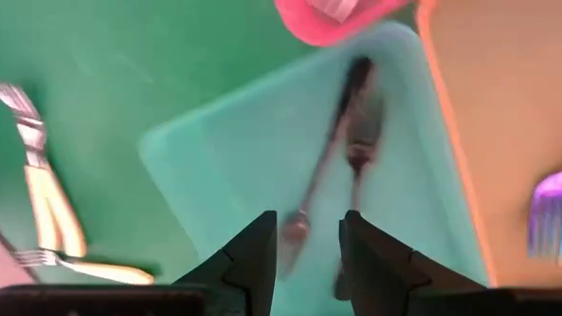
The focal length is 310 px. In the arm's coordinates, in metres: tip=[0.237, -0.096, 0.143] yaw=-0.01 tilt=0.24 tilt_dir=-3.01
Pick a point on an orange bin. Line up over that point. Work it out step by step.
Orange bin: pixel (502, 114)
Spot straight below the gripper: (336, 125)
Offset right in the image: about 0.114 m
Offset up in the image: about 0.015 m
Image right, in the arm's axes = (cos(yaw), sin(yaw)) = (cos(-0.01), sin(-0.01)) = (1.000, -0.010)
Image up, in the arm's axes = (-sin(yaw), cos(yaw)) = (0.010, 1.000)
Move = offset right * image right + offset up * image up = 0.114 * (1.000, -0.010) + 0.015 * (0.010, 1.000) = (0.114, 0.014) m
New position = tip + move = (0.237, -0.096) + (0.114, 0.014) = (0.351, -0.082) m
Length of the move = sqrt(0.114^2 + 0.014^2) = 0.115 m
Lined up already (within 0.02 m)? 0.115 >= 0.02, so no
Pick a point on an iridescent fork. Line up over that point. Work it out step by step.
Iridescent fork: pixel (550, 213)
Spot straight below the gripper: (336, 125)
Offset right in the image: about 0.162 m
Offset up in the image: about -0.057 m
Image right, in the arm's axes = (cos(yaw), sin(yaw)) = (cos(-0.01), sin(-0.01)) = (1.000, -0.010)
Image up, in the arm's axes = (-sin(yaw), cos(yaw)) = (0.010, 1.000)
Move = offset right * image right + offset up * image up = 0.162 * (1.000, -0.010) + (-0.057) * (0.010, 1.000) = (0.161, -0.059) m
New position = tip + move = (0.237, -0.096) + (0.161, -0.059) = (0.398, -0.155) m
Length of the move = sqrt(0.161^2 + (-0.059)^2) = 0.171 m
Lined up already (within 0.02 m)? 0.171 >= 0.02, so no
